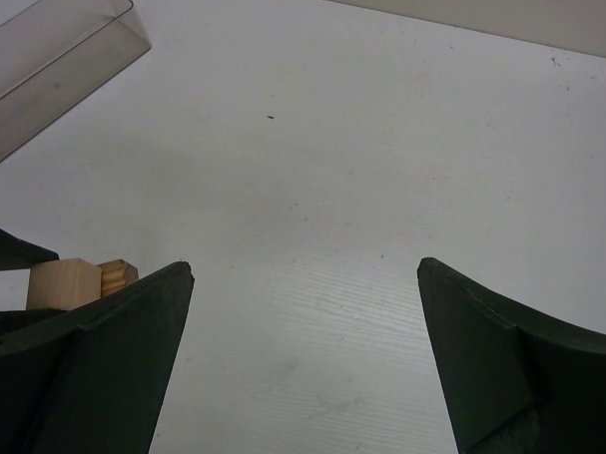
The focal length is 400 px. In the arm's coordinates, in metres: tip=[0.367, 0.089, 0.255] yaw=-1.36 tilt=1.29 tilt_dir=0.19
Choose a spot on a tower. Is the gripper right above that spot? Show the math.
Tower: pixel (82, 281)
Spot straight below the gripper: (303, 340)
Offset right in the image ≈ -0.143 m
Offset up in the image ≈ 0.023 m
Image right, in the arm's axes = (cos(yaw), sin(yaw)) = (cos(-1.36), sin(-1.36)) = (0.209, -0.978)
Image up, in the arm's axes = (-sin(yaw), cos(yaw)) = (0.978, 0.209)
Move = offset right × image right + offset up × image up = -0.143 × (0.209, -0.978) + 0.023 × (0.978, 0.209) = (-0.007, 0.145) m
Goal = tip + move = (0.367, 0.089) + (-0.007, 0.145) = (0.360, 0.234) m
Distance to move = √((-0.007)² + 0.145²) = 0.145 m
Lined up (within 0.02 m)? 0.145 ≥ 0.02, so no
